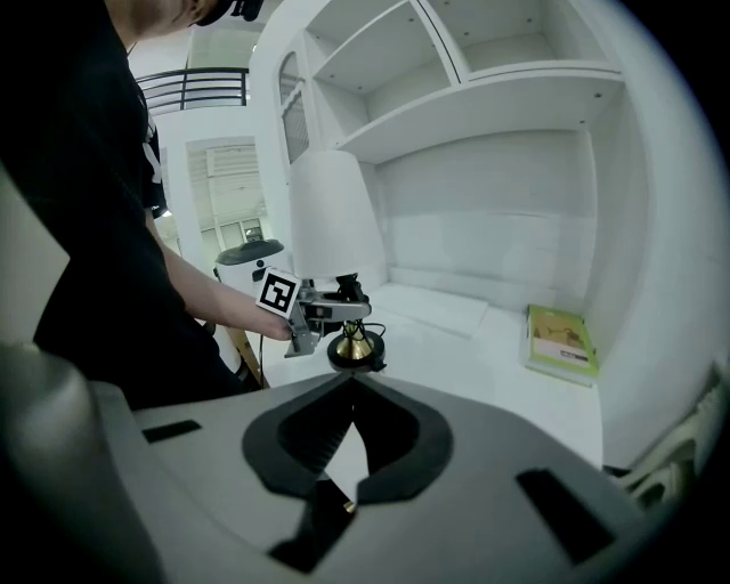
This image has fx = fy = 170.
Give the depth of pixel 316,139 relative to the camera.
Roughly 428 mm
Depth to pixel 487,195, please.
Roughly 391 mm
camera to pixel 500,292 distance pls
Roughly 438 mm
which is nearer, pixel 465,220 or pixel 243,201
Pixel 465,220
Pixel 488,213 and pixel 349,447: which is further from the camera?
Pixel 488,213
